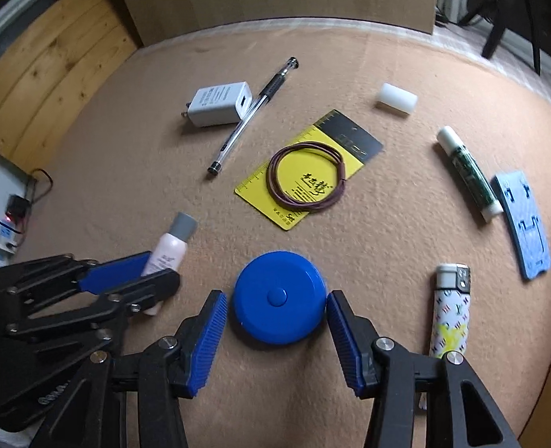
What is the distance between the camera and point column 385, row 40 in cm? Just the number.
20.1
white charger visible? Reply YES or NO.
YES
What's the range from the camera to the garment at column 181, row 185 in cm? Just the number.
Can't see any garment
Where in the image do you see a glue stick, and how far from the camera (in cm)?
column 466, row 173, 12.1 cm
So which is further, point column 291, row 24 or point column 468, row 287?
point column 291, row 24
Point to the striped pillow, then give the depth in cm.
Not in this picture
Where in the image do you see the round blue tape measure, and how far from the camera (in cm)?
column 278, row 302, 11.8 cm
